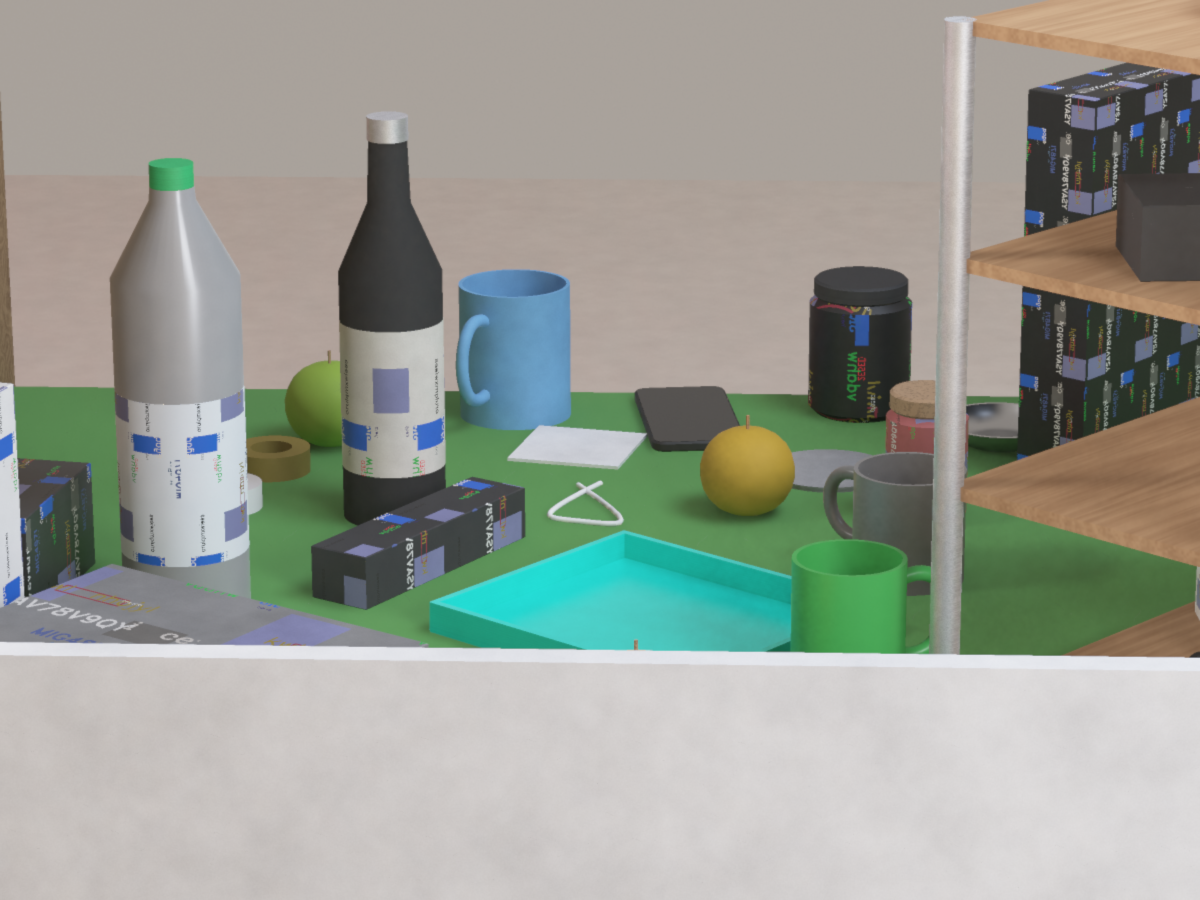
[request] From this vantage point, how far off is the tray @ (624, 602) in centimetres?
[reply] 262 cm
[request] Would the bottle @ (180, 393) be farther from the viewpoint than the mug @ (514, 349)?
[reply] No
[request] Need depth of the jar @ (858, 342) from the camera. Report lengths in centimetres.
[reply] 301 cm
